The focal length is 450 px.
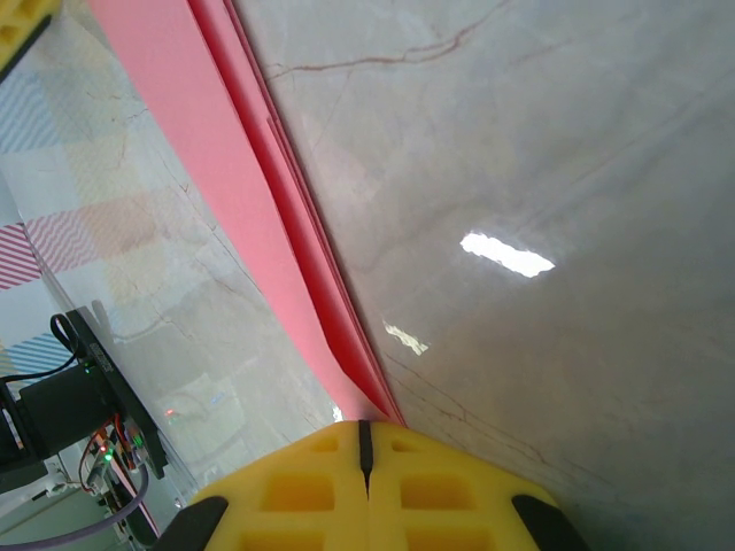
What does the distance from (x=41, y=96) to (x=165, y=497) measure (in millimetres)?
378

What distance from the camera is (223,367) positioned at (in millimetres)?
158

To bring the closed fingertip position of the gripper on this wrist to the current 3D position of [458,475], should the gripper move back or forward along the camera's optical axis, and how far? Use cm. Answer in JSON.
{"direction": "back", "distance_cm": 2.5}

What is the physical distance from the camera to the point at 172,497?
41.5 cm

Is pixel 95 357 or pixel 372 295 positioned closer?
pixel 372 295

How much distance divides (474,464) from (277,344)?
2.42 inches

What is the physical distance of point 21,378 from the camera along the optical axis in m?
0.386

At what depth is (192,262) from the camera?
0.140m

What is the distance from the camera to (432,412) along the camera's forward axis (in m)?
0.078

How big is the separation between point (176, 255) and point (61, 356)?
66.6cm

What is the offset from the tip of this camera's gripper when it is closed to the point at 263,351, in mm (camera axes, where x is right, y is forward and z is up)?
(-29, 32, 14)

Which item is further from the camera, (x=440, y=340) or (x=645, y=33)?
(x=440, y=340)

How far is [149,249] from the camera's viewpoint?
0.171 meters

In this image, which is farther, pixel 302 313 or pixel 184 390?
pixel 184 390

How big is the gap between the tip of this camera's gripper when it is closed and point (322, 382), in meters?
0.018

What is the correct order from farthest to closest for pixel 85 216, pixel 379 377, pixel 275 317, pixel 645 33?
1. pixel 85 216
2. pixel 275 317
3. pixel 379 377
4. pixel 645 33

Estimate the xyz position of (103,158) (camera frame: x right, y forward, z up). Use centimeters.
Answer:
(-9.9, 17.2, 4.6)

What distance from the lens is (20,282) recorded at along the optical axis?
60.2 centimetres

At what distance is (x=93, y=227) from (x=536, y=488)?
0.245m

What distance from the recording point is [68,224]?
29.4 cm

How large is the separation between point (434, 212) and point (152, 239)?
0.444 feet

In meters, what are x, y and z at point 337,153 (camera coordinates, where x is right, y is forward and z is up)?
(-0.004, 0.071, 0.020)

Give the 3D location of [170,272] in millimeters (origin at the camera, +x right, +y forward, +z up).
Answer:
(-69, 163, 2)

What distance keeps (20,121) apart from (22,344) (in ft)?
1.558

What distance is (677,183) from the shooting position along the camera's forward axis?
0.039 meters

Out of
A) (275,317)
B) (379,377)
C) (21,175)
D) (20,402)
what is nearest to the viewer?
(379,377)

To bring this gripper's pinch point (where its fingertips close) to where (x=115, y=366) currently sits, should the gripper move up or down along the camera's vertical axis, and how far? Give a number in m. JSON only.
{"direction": "down", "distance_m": 0.043}
